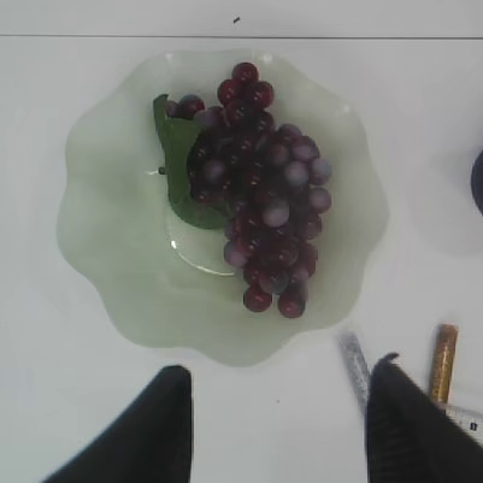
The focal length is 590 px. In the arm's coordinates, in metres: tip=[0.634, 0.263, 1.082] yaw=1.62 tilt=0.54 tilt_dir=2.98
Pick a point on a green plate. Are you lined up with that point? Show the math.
Green plate: at (100, 246)
Going straight down, the gripper lands at: (223, 366)
Gap right in the picture ≈ -0.082 m
Gap up in the picture ≈ 0.079 m
Picture right, in the arm's axes = (cos(yaw), sin(yaw)) = (cos(1.62), sin(1.62)) = (-0.049, 0.999)
Picture up, in the arm's axes = (-sin(yaw), cos(yaw)) = (-0.999, -0.049)
Move = gap right × picture right + gap up × picture up = -0.082 × (-0.049, 0.999) + 0.079 × (-0.999, -0.049) = (-0.075, -0.086) m
Target = tip + move = (0.634, 0.263) + (-0.075, -0.086) = (0.559, 0.177) m
Distance to move = √((-0.075)² + (-0.086)²) = 0.114 m
Lined up (within 0.02 m)? 0.114 ≥ 0.02, so no
